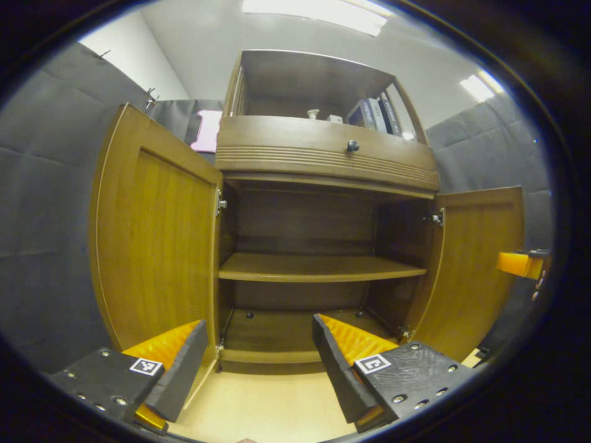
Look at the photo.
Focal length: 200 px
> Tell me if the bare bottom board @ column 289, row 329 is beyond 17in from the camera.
Yep
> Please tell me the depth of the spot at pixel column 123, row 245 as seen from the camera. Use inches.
4.7
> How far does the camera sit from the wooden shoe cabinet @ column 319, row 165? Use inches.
15.9
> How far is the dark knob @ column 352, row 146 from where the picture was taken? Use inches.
15.8
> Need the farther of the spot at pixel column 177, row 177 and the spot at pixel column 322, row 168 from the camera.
spot at pixel column 322, row 168
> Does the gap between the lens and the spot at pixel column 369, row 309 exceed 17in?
Yep
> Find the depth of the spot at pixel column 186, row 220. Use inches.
9.8
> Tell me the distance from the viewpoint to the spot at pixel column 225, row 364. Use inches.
15.8
